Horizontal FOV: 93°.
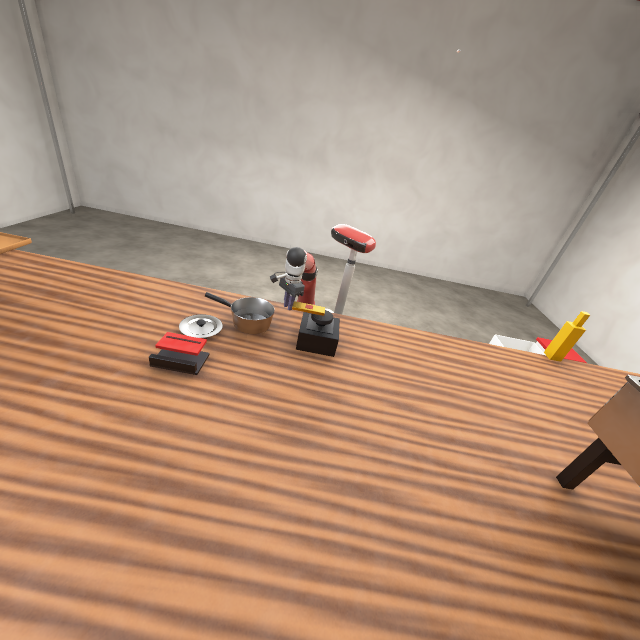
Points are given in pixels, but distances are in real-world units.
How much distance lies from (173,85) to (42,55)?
1.436 meters

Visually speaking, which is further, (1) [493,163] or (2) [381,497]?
(1) [493,163]

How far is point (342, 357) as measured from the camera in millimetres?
1240

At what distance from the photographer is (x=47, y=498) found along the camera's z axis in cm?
65.0

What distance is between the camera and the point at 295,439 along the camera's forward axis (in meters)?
0.882

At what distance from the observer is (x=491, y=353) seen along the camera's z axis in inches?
58.28

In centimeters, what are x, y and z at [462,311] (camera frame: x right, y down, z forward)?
(174.4, -10.4, 371.6)

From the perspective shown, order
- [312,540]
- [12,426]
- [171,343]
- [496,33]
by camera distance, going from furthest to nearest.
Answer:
[496,33], [171,343], [12,426], [312,540]

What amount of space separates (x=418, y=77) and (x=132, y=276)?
3632 mm

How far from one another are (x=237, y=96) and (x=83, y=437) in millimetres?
3993

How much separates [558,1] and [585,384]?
3.849m

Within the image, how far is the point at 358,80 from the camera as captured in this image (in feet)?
11.006

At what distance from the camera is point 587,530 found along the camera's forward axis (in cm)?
81.4

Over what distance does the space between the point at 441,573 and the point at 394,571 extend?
0.109 metres

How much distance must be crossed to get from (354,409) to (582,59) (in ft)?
14.710

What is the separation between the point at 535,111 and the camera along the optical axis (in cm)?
338.4

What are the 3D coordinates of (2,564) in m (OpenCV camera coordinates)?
(-0.578, 0.445, 0.553)

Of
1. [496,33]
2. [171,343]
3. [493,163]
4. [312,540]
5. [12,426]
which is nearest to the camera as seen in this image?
[312,540]

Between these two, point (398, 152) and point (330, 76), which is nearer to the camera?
point (330, 76)

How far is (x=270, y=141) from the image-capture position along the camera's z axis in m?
3.727

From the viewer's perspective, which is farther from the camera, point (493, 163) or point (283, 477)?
point (493, 163)

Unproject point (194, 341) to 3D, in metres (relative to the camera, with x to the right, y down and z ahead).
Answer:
(-0.432, 0.074, 1.046)

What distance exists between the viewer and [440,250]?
4.282 m
